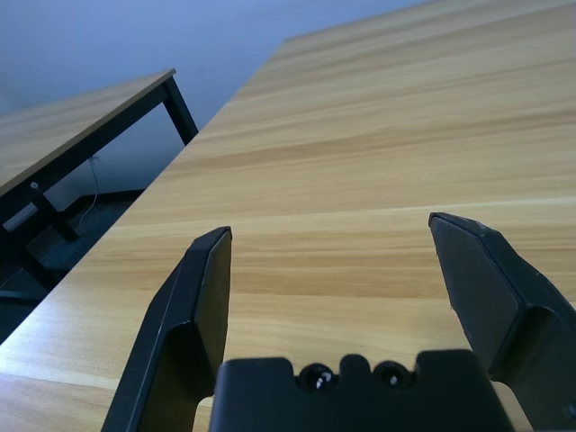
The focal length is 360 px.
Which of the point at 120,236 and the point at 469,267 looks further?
the point at 120,236

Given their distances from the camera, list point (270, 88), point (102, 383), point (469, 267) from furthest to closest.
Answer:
point (270, 88) → point (102, 383) → point (469, 267)

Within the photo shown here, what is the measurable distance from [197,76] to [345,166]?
1.12 m

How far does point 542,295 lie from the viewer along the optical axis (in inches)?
2.98

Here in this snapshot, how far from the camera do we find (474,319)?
9.4cm

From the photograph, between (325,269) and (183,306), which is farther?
(325,269)

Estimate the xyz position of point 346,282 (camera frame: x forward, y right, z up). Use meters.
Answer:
(0.194, 0.031, -0.035)

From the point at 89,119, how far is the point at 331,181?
66.9cm

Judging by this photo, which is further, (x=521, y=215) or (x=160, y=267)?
(x=160, y=267)

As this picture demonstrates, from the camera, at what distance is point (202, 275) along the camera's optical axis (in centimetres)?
9.2

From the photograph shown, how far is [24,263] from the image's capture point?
89.4 centimetres

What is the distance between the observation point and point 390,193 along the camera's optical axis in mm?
245

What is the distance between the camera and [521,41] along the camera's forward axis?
0.40 metres

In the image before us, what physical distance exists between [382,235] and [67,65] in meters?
1.63

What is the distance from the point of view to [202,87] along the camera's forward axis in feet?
4.19

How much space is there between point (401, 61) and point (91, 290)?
0.45 m

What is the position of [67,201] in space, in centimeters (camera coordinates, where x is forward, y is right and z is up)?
(192.6, -121.1, 9.5)

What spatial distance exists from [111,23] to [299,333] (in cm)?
142.8

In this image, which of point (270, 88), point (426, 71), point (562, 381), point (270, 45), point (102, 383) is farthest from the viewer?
point (270, 45)

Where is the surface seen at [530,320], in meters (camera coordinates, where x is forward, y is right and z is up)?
(0.075, 0.051, -0.022)

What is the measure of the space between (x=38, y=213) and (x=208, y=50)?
1.22 meters

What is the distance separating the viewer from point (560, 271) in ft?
0.53

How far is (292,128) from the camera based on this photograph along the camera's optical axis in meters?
0.39
